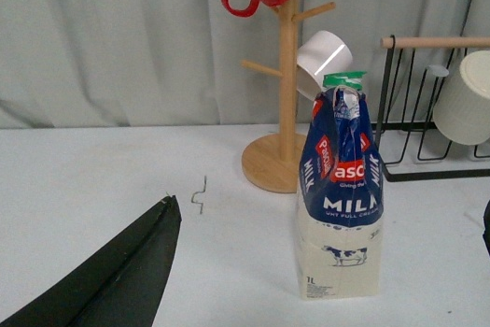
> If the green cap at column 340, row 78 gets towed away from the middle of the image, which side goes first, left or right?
right
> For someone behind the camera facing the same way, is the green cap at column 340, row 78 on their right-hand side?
yes
